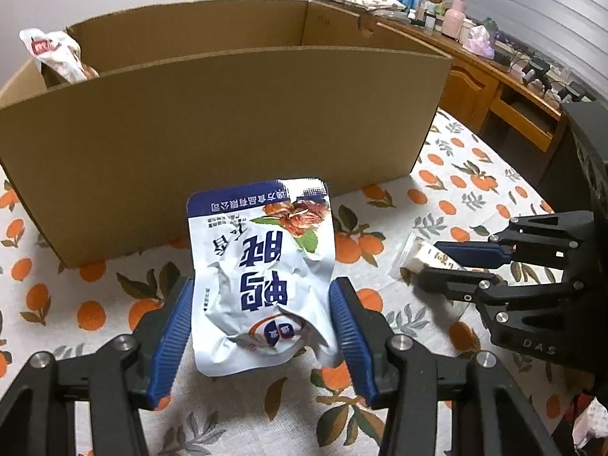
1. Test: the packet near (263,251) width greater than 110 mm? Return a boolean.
false
